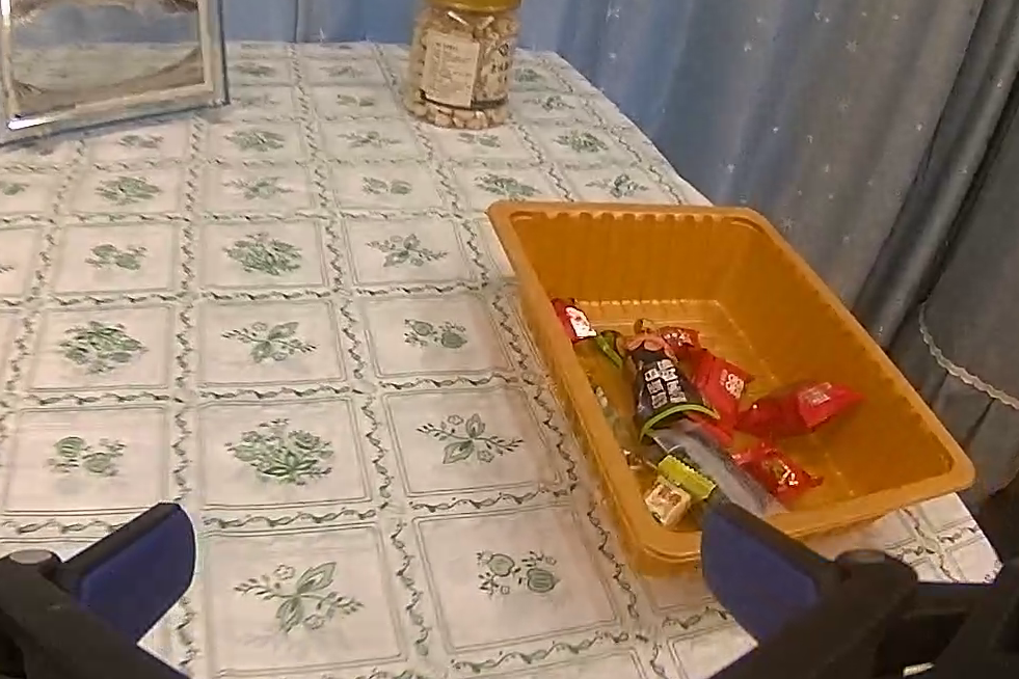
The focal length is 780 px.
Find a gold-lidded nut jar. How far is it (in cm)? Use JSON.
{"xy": [466, 24], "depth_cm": 67.0}
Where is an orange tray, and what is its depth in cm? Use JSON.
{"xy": [720, 272], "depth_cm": 54.8}
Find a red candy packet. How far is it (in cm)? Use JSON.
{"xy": [801, 408], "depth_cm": 40.3}
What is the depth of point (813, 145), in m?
1.30
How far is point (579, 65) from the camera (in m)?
1.08
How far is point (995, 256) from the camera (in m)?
1.13
